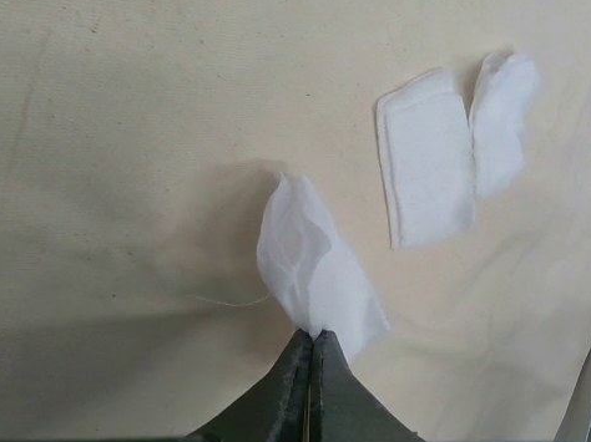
**Question:** How far are the gripper fingertips from the cloth at (312,270)?
A. 1.0 in B. 2.0 in
**Answer:** A.

